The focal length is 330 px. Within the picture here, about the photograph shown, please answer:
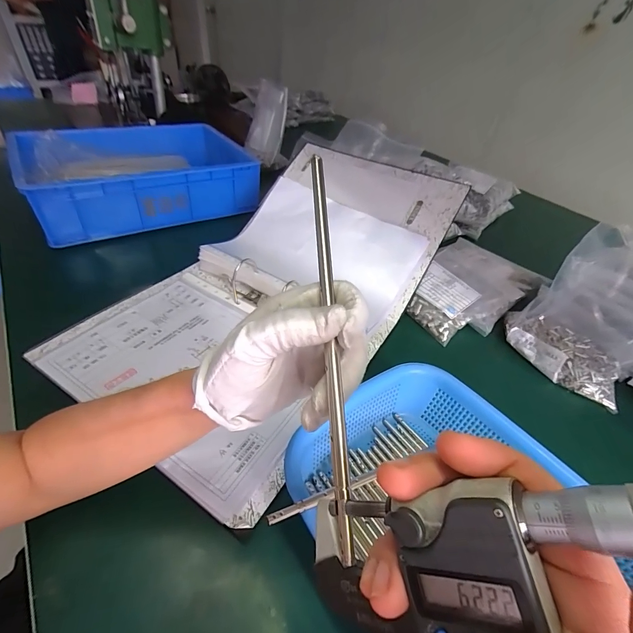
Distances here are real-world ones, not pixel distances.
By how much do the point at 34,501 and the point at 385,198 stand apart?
603 millimetres

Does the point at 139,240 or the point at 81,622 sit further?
the point at 139,240

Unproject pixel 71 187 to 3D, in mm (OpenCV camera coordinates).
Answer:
(-366, -193, 497)

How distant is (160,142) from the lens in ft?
2.400

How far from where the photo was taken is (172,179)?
0.583m

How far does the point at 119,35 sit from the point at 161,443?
905mm

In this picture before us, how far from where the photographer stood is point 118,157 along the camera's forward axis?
700 mm

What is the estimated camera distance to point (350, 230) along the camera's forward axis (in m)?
0.577

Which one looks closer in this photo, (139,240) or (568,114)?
(139,240)

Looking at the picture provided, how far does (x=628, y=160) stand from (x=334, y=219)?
64.61 inches

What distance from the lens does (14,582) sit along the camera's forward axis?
40.1 cm

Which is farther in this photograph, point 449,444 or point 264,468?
point 264,468

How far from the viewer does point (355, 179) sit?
0.631 m

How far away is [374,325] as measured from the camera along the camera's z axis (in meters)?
0.495

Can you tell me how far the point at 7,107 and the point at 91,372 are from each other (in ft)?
3.885

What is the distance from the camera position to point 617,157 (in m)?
1.459

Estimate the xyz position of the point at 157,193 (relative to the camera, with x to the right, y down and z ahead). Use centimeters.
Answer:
(-27.8, -21.6, 58.1)

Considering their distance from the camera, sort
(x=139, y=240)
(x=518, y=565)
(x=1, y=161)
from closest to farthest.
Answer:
(x=518, y=565) < (x=139, y=240) < (x=1, y=161)

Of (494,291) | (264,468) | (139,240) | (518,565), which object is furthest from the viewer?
(139,240)

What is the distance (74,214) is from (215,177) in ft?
0.783

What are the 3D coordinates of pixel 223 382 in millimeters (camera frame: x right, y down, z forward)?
(-50, 36, 180)

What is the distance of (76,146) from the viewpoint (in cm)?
65.3

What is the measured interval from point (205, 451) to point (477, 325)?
0.420m
